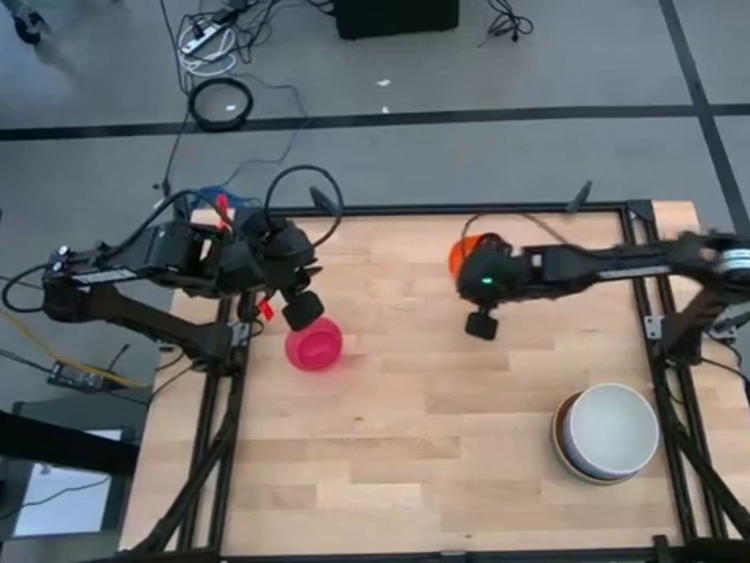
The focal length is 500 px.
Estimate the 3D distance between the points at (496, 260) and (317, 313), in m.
0.27
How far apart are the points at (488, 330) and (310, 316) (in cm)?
32.7
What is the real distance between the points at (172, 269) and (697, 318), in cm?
77.9
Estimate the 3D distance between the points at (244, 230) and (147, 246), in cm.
17.2
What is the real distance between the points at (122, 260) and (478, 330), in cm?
54.2
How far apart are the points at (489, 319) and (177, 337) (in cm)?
54.1
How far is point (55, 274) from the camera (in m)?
0.63
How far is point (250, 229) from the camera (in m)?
0.74
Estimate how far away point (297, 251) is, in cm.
68.1
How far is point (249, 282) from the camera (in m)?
0.61
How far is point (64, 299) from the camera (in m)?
0.67
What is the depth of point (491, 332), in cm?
89.1
